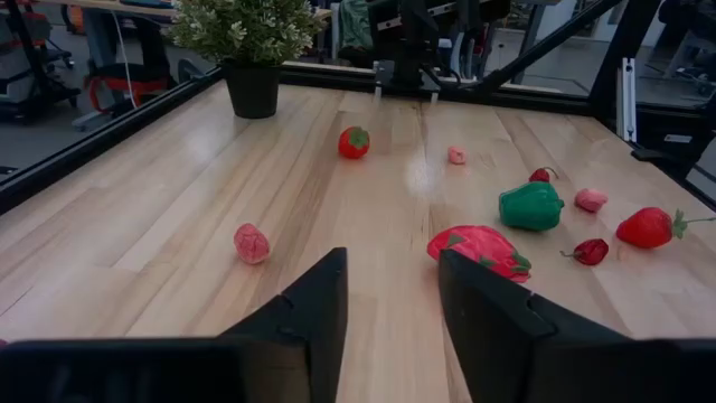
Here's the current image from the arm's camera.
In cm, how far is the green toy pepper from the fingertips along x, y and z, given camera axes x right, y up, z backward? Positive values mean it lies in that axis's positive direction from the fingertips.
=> (15.2, 1.8, -23.2)
